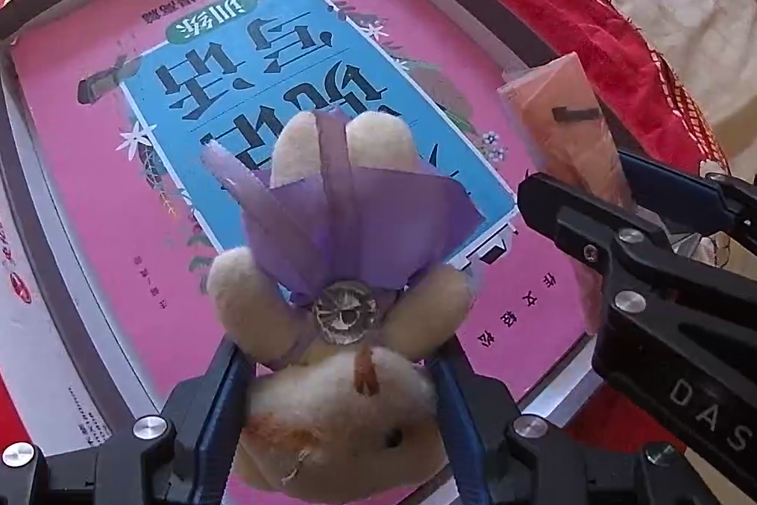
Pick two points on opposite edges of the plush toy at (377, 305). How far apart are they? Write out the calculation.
Real size ≈ 5.9 cm
Edges: (215, 311), (471, 302)
Apparent size = √((471 − 215)² + (311 − 302)²) = 256 px
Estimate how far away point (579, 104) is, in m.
0.136
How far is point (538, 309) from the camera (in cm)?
17.0
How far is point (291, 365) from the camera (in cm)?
9.9
